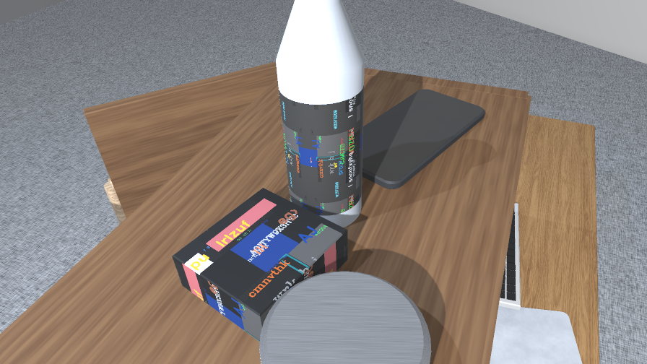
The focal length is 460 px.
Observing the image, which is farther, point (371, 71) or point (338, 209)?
point (371, 71)

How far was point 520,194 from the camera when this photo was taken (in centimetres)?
112.9

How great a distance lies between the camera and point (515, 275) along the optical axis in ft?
2.989

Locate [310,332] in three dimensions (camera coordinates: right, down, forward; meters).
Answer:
(-0.006, 0.075, 0.230)

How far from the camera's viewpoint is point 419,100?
0.466 m

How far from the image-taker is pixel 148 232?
0.341 meters

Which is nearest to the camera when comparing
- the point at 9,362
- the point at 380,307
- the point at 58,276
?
the point at 380,307

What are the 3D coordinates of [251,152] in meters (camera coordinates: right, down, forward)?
(-0.065, -0.027, 0.418)

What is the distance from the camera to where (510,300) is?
869mm

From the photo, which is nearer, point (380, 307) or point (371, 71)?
point (380, 307)

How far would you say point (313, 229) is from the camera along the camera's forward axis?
0.295 metres

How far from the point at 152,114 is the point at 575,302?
32.13 inches

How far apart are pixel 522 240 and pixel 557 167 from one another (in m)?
0.309

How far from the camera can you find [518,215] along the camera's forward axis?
1.050 metres

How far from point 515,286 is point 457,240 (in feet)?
2.146

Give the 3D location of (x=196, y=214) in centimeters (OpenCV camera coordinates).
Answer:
(-9.7, 2.5, 35.5)

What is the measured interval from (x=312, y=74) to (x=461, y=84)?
0.293m

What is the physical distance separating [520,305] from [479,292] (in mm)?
651

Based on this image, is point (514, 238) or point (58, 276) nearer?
point (514, 238)

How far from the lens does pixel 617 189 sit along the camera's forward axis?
7.018 ft

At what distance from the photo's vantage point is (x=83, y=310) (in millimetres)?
288

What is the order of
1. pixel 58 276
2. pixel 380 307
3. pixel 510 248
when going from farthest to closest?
pixel 58 276 > pixel 510 248 > pixel 380 307

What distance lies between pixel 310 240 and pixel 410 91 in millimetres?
269
